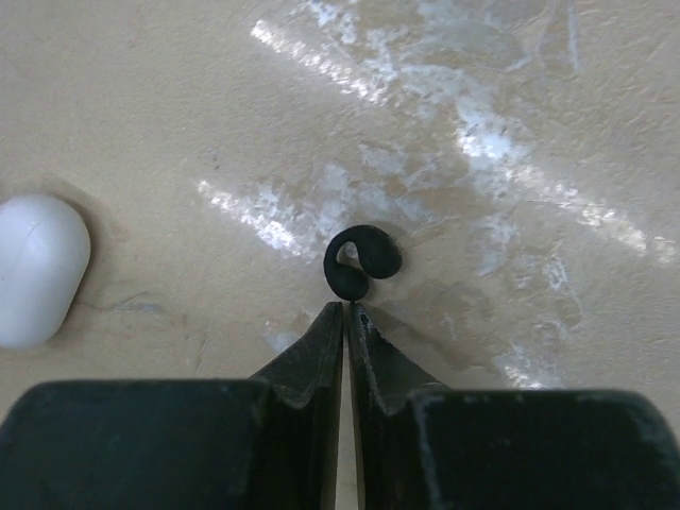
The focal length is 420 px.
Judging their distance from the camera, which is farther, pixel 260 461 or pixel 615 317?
pixel 615 317

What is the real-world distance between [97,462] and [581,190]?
14.0cm

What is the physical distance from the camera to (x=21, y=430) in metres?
0.033

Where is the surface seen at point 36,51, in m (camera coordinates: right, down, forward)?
(-0.125, -0.084, 0.165)

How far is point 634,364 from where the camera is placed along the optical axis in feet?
0.440

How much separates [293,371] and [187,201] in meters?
0.103

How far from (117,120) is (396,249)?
0.120m

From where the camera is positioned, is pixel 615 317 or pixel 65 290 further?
pixel 65 290

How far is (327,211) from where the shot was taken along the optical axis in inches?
5.86

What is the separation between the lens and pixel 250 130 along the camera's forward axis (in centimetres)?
15.1

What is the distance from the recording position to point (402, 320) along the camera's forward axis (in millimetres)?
149

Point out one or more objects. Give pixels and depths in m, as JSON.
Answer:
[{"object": "table", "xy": [510, 128], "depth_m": 0.131}, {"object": "black curled scrap", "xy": [361, 262], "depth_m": 0.144}]

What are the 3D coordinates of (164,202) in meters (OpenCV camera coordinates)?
(-0.072, -0.023, 0.163)

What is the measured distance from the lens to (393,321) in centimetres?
15.0

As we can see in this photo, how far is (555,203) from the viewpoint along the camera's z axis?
5.19 inches

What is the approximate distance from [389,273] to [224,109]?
0.084 metres

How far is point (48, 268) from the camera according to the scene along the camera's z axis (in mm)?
156
